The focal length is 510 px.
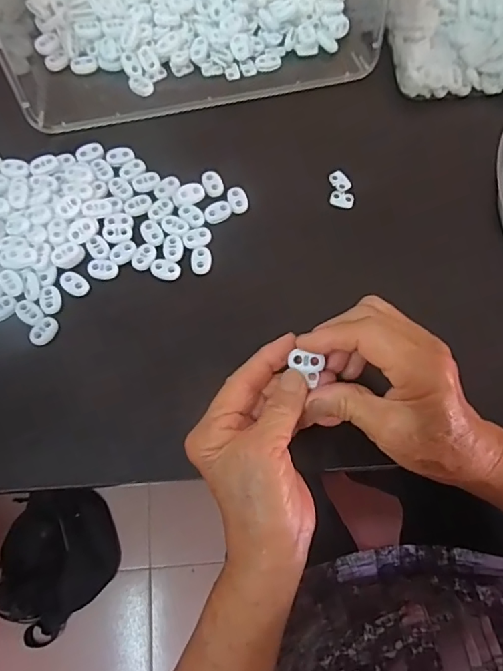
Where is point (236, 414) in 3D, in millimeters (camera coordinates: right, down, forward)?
(-9, 47, 289)

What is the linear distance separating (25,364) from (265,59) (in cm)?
33.1

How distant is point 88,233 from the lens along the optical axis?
40.3 centimetres

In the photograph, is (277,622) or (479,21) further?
(479,21)

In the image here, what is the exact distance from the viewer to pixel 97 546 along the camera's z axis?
100.8cm

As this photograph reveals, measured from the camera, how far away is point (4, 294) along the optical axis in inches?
15.16

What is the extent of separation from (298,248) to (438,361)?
0.701ft

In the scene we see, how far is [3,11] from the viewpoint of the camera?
46.4 centimetres

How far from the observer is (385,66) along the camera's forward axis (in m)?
0.47

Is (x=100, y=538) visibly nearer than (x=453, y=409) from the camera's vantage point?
No

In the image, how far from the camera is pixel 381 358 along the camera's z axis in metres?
0.27

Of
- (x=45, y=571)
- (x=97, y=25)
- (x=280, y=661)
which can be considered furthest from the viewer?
(x=45, y=571)

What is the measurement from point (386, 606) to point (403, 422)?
20.4cm

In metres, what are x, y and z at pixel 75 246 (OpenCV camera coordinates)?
(-0.134, -0.065, 0.398)

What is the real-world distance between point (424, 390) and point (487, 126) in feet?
0.99

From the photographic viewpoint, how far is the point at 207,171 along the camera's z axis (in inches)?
16.94

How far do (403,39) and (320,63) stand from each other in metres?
0.07

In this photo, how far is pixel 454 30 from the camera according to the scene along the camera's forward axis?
1.565 ft

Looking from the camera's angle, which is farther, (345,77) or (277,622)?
(345,77)

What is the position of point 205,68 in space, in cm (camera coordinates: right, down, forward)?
(-4.0, -22.9, 46.9)

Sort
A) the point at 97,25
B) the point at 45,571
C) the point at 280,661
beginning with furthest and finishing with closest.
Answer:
the point at 45,571
the point at 97,25
the point at 280,661

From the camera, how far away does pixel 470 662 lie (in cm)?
30.5

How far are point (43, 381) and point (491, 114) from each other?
434 millimetres
